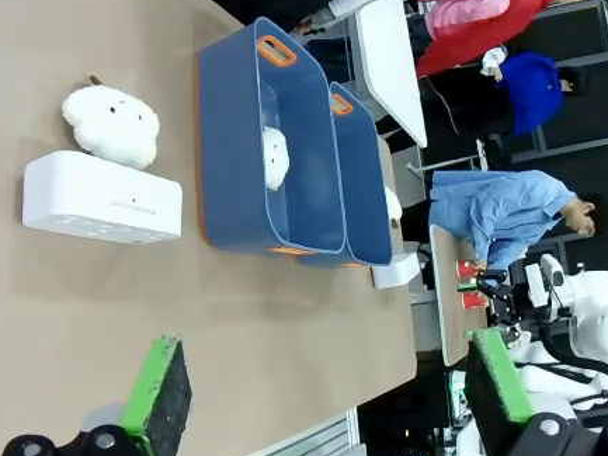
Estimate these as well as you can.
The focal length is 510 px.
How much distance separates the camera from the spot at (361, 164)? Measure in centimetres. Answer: about 89.8 cm
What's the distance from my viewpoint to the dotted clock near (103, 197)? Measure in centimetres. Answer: about 36.0 cm
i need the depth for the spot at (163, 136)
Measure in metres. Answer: about 0.537 m
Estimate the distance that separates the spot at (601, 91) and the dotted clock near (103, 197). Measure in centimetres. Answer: about 461.2 cm
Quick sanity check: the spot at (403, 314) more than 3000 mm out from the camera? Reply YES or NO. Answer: NO
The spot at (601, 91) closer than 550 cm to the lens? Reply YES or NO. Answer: YES
